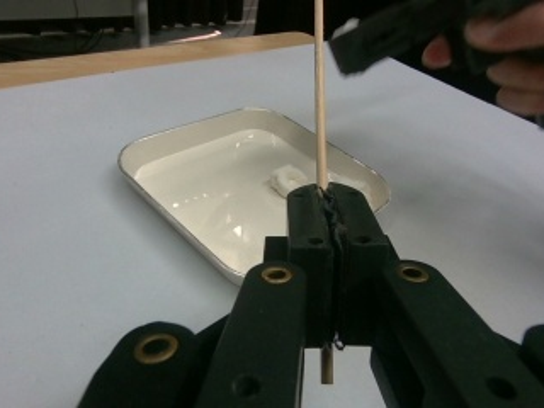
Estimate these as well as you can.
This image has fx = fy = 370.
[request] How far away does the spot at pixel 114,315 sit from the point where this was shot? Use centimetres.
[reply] 17.9 cm from the camera.
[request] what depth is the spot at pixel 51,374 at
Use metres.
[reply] I'd estimate 0.155 m.
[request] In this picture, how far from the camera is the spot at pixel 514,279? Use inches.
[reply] The depth is 9.6 in.
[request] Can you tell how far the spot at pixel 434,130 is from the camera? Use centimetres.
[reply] 40.1 cm, roughly.
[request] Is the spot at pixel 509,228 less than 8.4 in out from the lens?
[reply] no
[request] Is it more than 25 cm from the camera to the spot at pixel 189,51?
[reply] yes
